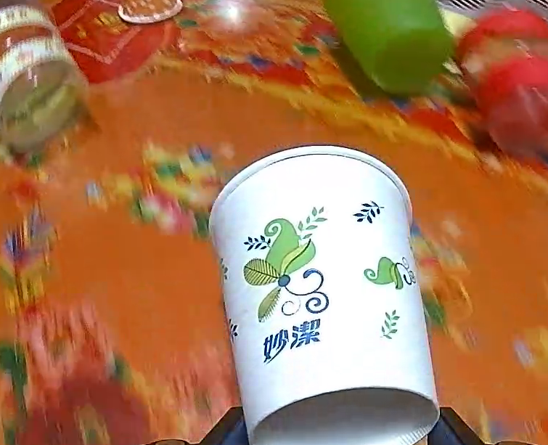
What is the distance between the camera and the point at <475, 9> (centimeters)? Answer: 39.0 centimeters
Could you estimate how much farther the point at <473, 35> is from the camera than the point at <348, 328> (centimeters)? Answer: 16.5 centimeters
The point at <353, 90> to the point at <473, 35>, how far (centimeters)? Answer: 8.2 centimeters
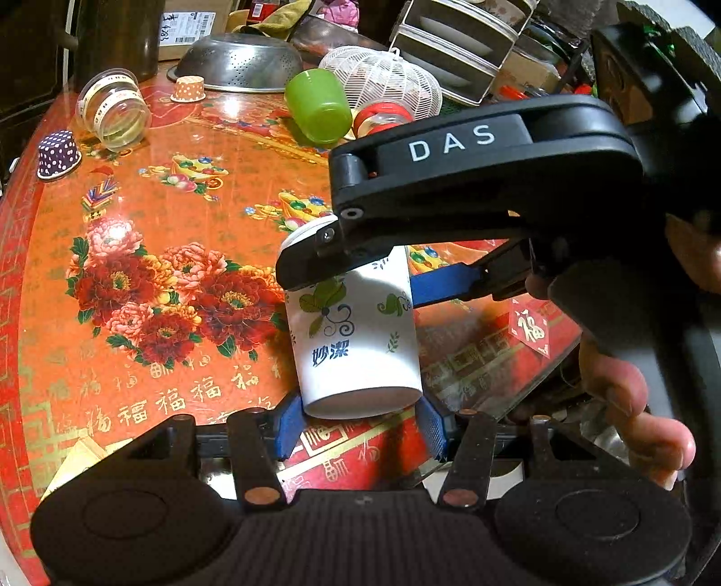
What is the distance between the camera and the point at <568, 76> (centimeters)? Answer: 69.6 centimeters
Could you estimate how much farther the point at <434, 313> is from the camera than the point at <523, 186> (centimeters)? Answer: 17.4 centimeters
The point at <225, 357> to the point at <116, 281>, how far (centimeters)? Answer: 8.8 centimeters
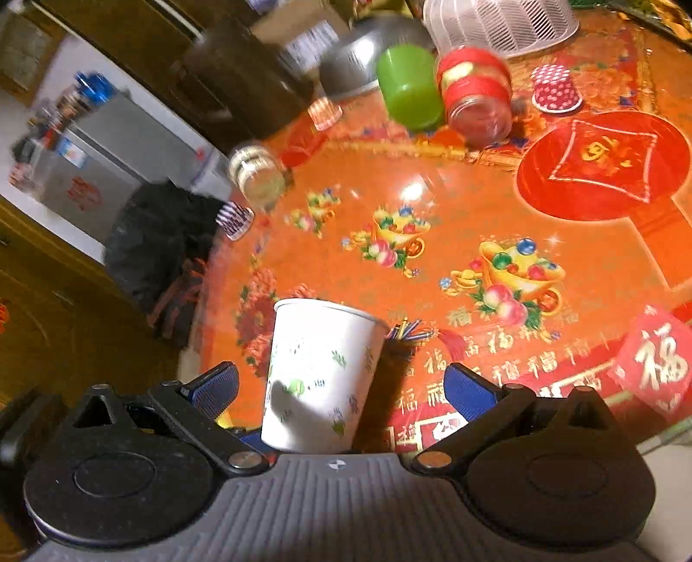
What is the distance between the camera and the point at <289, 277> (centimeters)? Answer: 30.7 centimeters
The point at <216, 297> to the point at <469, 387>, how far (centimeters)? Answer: 34.4 centimeters
